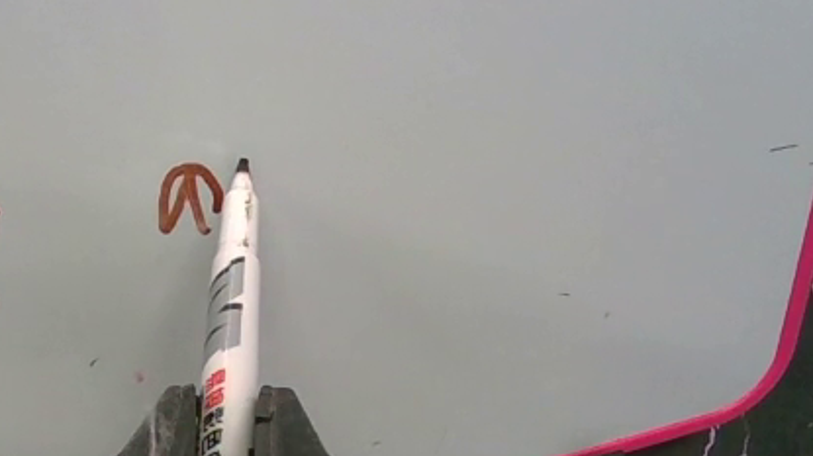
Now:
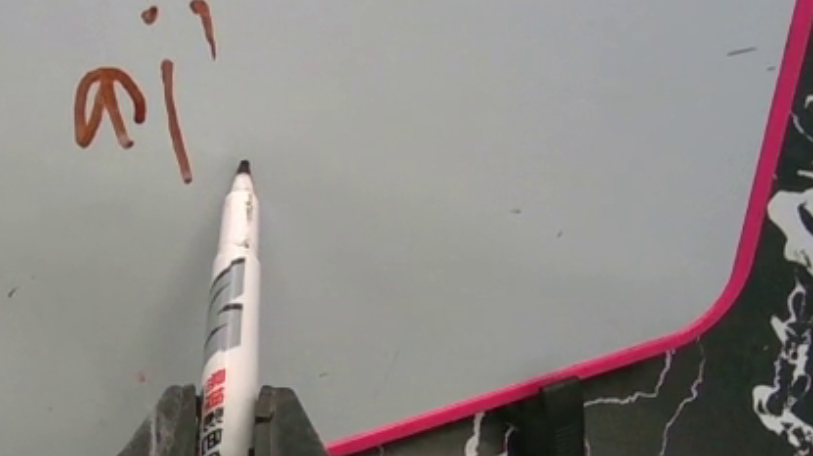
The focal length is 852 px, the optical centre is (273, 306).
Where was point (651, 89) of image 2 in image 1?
[695, 183]
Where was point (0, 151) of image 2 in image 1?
[91, 237]
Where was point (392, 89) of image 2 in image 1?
[450, 183]
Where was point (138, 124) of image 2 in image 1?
[215, 213]
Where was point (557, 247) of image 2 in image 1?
[603, 328]
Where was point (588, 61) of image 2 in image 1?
[635, 158]
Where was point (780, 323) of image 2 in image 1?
out of view
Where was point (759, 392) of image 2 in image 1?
out of view
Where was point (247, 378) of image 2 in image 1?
on the gripper
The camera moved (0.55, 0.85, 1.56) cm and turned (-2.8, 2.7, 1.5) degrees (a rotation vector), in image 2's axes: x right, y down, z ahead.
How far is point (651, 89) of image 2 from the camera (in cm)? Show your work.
Same point in image 1: (695, 183)
Lens distortion: small
Corrected for the turn = (695, 183) rotated by (2.8, -2.7, -1.5) degrees = (646, 133)
Shift in y = 133 - 89 = 44 px
Pixels from centre = 133 - 306 = -173 px
Depth = (focal length * move down - pixels from centre * move ahead) / shift = (852 * 0.85 - (-173) * 1.56) / 44 = (724.2 - (-269.88)) / 44 = 994.08 / 44 = 22.6 cm
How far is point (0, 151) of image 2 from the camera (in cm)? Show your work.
Same point in image 1: (91, 237)
Lens distortion: small
Corrected for the turn = (91, 237) rotated by (2.8, -2.7, -1.5) degrees = (45, 199)
Shift in y = 199 - 151 = 48 px
Pixels from centre = 199 - 306 = -107 px
Depth = (focal length * move down - pixels from centre * move ahead) / shift = (852 * 0.85 - (-107) * 1.56) / 48 = (724.2 - (-166.92)) / 48 = 891.12 / 48 = 18.6 cm
